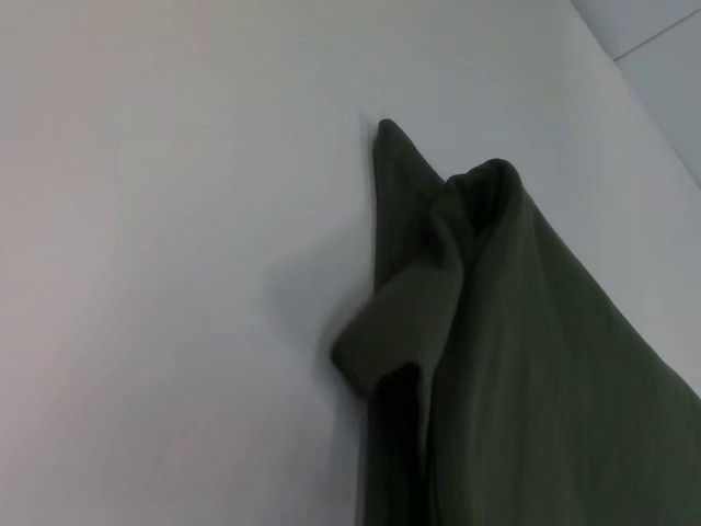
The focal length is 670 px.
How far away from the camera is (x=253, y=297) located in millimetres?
203

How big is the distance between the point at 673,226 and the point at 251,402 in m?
0.682

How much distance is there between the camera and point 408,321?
0.793 feet

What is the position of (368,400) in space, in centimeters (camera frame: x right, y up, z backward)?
(0.8, -4.4, -22.2)

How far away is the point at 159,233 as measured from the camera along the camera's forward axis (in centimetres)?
18.6

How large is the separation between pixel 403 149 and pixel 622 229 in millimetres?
338

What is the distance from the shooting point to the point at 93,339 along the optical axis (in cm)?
15.7

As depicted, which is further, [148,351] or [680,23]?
[680,23]

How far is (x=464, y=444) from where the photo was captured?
9.06 inches

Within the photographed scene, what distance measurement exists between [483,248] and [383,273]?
0.053m

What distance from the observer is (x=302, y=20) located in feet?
0.990

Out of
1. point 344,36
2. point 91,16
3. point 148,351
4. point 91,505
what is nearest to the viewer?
point 91,505

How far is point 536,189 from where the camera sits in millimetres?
449

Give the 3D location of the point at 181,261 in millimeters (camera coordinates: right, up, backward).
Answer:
(-45, 2, -188)

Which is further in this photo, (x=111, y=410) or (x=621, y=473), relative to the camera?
(x=621, y=473)

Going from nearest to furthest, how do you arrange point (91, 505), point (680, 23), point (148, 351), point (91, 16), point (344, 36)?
1. point (91, 505)
2. point (148, 351)
3. point (91, 16)
4. point (344, 36)
5. point (680, 23)

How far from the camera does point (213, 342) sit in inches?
7.25

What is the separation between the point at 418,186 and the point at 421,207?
0.040 feet

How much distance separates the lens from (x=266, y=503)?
17.6 centimetres

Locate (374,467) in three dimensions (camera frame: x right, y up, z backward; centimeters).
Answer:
(1.0, -6.3, -21.2)

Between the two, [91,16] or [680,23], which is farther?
[680,23]

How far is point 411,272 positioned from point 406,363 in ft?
0.139

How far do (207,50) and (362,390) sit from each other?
0.130 metres
